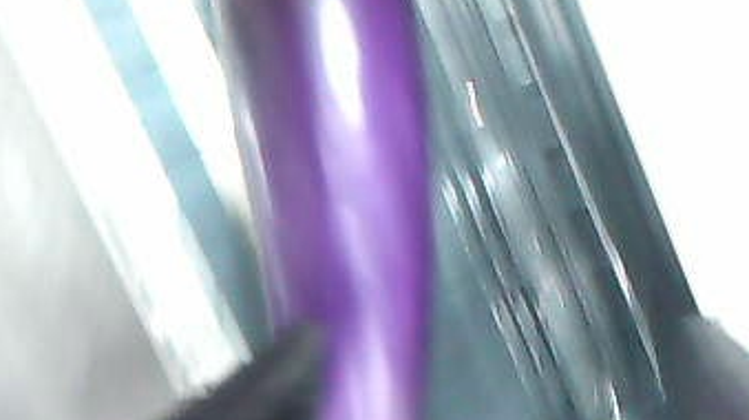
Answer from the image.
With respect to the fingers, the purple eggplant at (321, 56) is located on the left.
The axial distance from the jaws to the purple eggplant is 0.063 meters.
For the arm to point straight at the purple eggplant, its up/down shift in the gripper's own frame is 0.018 meters up.
